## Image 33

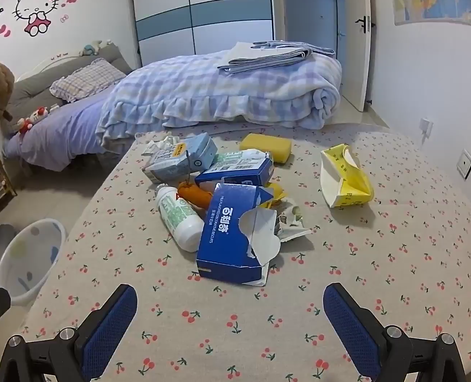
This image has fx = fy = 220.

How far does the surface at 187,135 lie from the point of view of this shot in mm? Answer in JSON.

{"value_mm": 514}

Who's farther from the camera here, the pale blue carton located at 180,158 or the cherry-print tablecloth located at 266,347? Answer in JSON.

{"value": "pale blue carton"}

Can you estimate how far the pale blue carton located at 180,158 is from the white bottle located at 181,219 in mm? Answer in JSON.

{"value_mm": 108}

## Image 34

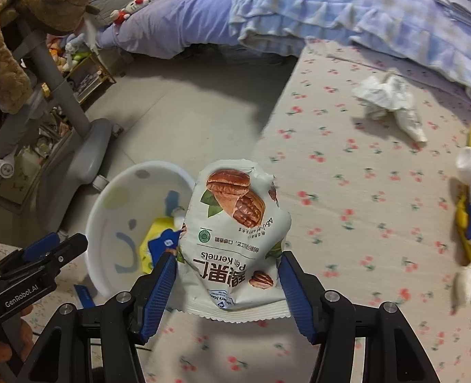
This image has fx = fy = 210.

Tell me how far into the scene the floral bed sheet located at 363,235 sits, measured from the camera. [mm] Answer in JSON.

{"value_mm": 154}

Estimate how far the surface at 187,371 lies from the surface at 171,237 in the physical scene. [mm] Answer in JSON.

{"value_mm": 195}

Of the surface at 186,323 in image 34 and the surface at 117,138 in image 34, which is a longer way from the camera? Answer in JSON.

{"value": "surface at 117,138 in image 34"}

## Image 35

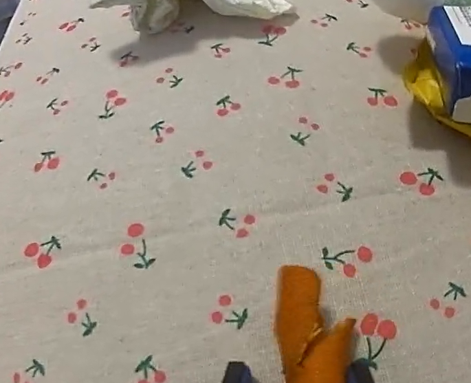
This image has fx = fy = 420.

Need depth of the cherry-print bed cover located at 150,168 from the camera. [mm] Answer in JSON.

{"value_mm": 170}

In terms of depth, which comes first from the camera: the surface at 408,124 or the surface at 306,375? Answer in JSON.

{"value": "surface at 306,375"}

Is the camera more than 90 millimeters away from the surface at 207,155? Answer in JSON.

{"value": true}

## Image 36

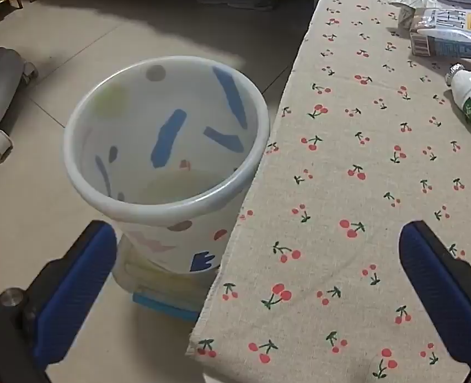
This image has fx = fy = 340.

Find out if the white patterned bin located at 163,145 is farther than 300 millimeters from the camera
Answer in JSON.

{"value": true}

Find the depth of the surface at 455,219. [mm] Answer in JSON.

{"value_mm": 208}

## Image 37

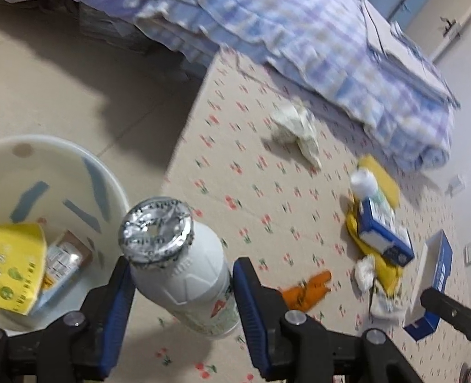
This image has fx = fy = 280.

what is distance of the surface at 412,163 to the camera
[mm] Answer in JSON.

{"value_mm": 502}

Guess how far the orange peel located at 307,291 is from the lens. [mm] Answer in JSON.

{"value_mm": 248}

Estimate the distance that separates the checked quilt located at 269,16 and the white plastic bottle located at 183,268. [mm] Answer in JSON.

{"value_mm": 473}

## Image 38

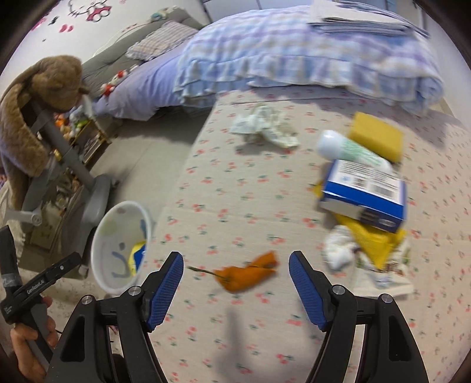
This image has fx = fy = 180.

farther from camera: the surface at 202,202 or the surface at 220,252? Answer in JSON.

{"value": "surface at 202,202"}

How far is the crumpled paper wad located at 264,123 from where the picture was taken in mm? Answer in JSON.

{"value_mm": 237}

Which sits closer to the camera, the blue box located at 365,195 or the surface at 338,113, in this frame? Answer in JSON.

{"value": "blue box located at 365,195"}

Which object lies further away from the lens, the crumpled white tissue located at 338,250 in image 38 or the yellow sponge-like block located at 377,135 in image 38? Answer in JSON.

{"value": "yellow sponge-like block"}

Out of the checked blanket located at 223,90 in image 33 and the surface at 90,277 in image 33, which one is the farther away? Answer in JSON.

{"value": "checked blanket located at 223,90 in image 33"}

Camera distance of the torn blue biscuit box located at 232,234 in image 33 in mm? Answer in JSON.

{"value_mm": 218}

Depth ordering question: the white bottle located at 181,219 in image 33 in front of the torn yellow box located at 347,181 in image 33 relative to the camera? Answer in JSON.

{"value": true}

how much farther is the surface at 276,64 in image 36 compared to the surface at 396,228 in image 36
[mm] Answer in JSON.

{"value_mm": 585}

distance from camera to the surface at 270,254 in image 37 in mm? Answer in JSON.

{"value_mm": 269}

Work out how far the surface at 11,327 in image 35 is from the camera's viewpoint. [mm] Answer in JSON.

{"value_mm": 141}

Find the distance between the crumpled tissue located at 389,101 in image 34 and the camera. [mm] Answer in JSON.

{"value_mm": 156}

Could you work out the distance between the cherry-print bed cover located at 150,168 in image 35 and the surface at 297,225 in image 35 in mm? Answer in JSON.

{"value_mm": 64}

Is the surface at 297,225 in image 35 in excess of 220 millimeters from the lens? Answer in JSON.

{"value": false}

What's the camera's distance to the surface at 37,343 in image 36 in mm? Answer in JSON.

{"value_mm": 63}

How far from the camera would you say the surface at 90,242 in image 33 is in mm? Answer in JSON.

{"value_mm": 262}

